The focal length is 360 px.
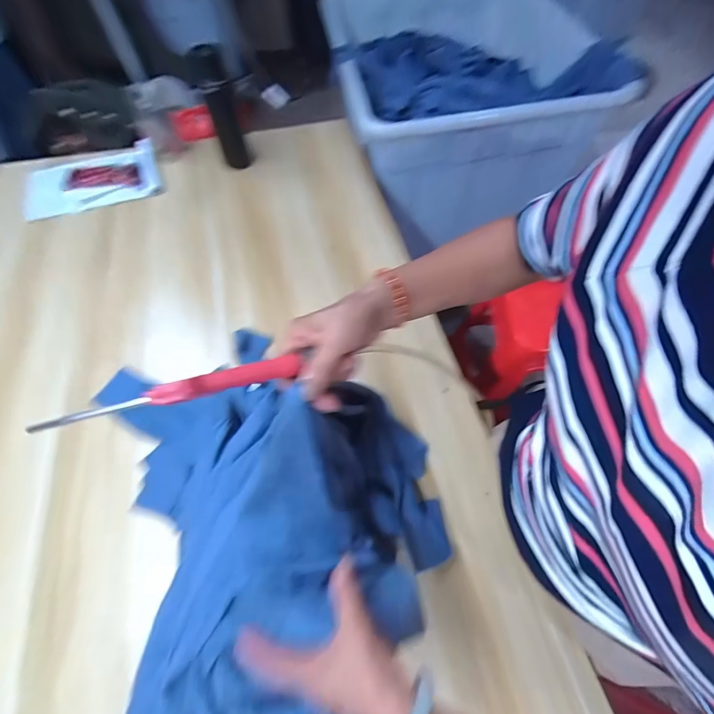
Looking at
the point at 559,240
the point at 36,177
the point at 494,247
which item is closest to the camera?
the point at 559,240

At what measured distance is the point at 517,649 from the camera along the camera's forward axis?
20.30 inches

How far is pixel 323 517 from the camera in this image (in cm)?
41.9

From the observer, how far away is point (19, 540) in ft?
1.85

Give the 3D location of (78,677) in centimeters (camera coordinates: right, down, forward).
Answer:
(-39.1, 44.9, 50.3)

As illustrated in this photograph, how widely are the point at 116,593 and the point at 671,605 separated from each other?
2.385 ft

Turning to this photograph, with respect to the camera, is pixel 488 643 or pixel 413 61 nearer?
pixel 488 643

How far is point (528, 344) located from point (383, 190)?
650 mm

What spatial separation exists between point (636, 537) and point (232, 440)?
1.488ft

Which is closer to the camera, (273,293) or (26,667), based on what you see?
(26,667)

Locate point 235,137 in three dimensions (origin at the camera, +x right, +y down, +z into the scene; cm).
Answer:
(-30.3, -55.1, 90.0)

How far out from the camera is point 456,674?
0.51 m

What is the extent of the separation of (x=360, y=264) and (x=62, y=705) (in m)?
1.22

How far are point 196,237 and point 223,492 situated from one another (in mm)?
688

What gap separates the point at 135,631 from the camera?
560 mm

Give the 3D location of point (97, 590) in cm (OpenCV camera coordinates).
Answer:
(-41.6, 37.5, 57.5)

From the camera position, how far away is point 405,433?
0.56 m

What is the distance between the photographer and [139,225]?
79.0 cm

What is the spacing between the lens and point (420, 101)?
106.6 centimetres

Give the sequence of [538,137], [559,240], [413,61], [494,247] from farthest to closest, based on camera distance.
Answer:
[413,61] → [538,137] → [494,247] → [559,240]

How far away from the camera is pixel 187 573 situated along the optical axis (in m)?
0.45

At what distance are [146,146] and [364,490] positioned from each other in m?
1.03
